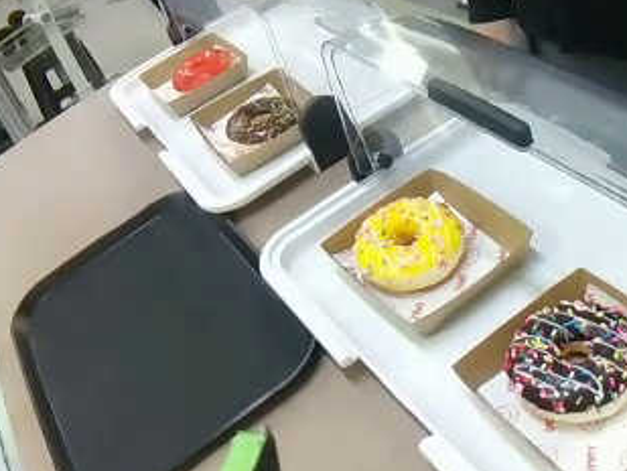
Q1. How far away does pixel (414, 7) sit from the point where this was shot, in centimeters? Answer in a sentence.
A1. The distance from the camera to pixel (414, 7) is 62.7cm.

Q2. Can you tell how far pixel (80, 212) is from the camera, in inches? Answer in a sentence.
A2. The estimated depth of pixel (80, 212) from the camera is 35.6in.

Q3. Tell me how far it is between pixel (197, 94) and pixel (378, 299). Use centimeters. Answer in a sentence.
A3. Pixel (197, 94) and pixel (378, 299) sit about 48.4cm from each other.

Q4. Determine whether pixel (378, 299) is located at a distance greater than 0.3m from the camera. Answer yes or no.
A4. Yes

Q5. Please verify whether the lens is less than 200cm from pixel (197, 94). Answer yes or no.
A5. Yes

